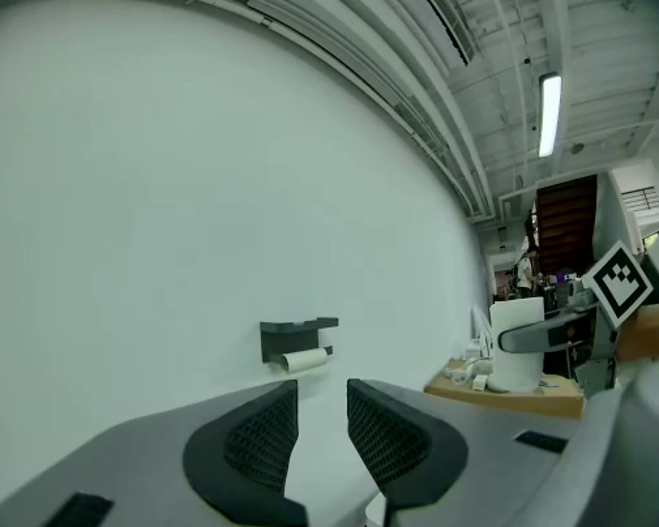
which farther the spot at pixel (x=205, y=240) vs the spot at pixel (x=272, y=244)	the spot at pixel (x=272, y=244)
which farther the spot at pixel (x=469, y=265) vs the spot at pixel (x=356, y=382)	the spot at pixel (x=469, y=265)
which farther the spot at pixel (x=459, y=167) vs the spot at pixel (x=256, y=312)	the spot at pixel (x=459, y=167)
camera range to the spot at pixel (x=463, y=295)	193 cm
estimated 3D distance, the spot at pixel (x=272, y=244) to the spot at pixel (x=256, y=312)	18 cm
